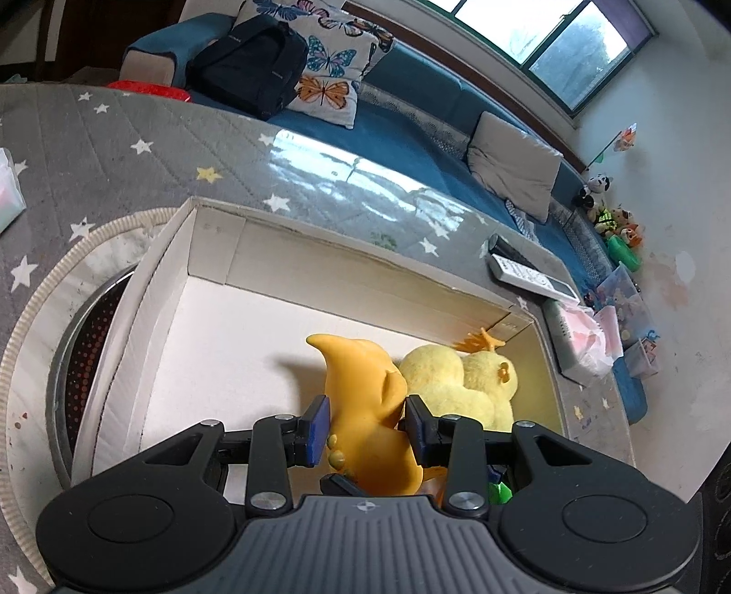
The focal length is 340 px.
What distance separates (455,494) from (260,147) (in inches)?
14.71

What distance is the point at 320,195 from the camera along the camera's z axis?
1.081ft

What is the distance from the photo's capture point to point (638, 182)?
1.605 m

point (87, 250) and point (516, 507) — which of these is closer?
point (516, 507)

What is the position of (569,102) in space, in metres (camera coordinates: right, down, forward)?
(1.700, -1.860, 2.046)

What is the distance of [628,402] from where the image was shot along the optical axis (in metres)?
1.235

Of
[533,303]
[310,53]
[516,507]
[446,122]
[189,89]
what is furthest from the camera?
[446,122]

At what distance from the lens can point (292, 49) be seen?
0.864 meters

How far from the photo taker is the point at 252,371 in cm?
20.2

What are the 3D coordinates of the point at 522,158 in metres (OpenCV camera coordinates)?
(0.843, -0.892, 1.564)

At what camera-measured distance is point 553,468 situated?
0.066 meters

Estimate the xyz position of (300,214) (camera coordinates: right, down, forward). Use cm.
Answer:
(-6.2, -10.0, 30.0)

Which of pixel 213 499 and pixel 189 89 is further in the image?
pixel 189 89

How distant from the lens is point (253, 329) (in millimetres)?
216

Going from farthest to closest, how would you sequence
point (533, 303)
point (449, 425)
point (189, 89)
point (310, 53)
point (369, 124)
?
1. point (369, 124)
2. point (310, 53)
3. point (189, 89)
4. point (533, 303)
5. point (449, 425)

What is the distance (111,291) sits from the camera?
17.9cm

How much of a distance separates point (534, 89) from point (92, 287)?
2.825 meters

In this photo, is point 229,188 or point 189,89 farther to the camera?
point 189,89

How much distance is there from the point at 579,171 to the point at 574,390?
2.443 metres

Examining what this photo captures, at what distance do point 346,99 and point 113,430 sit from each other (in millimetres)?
1391

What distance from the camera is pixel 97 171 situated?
20.6cm

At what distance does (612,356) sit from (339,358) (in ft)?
1.277

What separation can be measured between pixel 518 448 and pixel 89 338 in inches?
8.91
